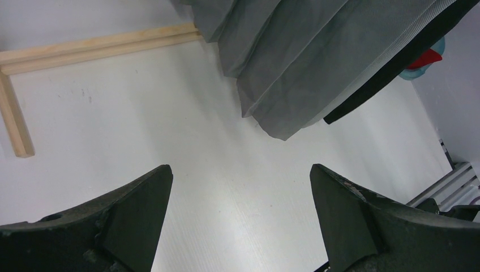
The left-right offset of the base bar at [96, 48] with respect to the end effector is 244 mm left.
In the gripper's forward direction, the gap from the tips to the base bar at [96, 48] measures 294 mm.
